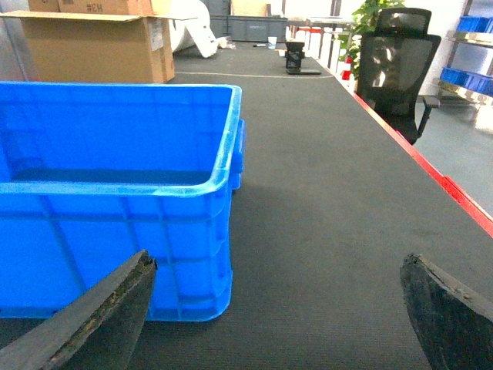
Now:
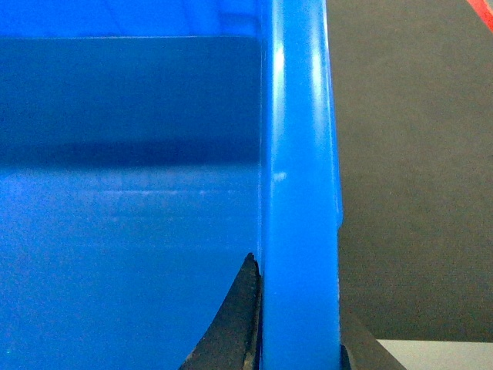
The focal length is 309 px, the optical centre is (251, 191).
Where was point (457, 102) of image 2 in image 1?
[411, 192]
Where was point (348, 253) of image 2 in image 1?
[313, 294]
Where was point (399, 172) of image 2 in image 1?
[361, 236]
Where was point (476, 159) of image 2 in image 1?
[427, 231]
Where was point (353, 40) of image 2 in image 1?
[327, 147]
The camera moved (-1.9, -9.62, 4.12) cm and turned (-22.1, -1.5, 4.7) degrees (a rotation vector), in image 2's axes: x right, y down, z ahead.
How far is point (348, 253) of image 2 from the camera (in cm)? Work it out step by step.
Match in image 1: (313, 294)
Lens distortion: small
With the camera's turn undone = (313, 294) rotated by (22.1, 1.5, -4.7) degrees = (322, 166)
Parallax in y = 166 − 253 = -87 px
Pixels from centre = 166 − 191 = -25 px
Depth = (focal length × move down − pixels from centre × move ahead) ÷ parallax = (309 × (-9.62) − (-25) × 4.12) ÷ (-87) = (-2972.58 − (-103)) ÷ (-87) = -2869.58 ÷ (-87) = 33.0 cm
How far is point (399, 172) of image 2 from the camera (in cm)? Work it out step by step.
Match in image 1: (361, 236)
Lens distortion: small
With the camera's turn undone = (361, 236) rotated by (22.1, 1.5, -4.7) degrees = (372, 105)
Parallax in y = 105 − 172 = -67 px
Pixels from centre = 105 − 191 = -86 px
Depth = (focal length × move down − pixels from centre × move ahead) ÷ parallax = (309 × (-9.62) − (-86) × 4.12) ÷ (-67) = (-2972.58 − (-354.32)) ÷ (-67) = -2618.26 ÷ (-67) = 39.1 cm
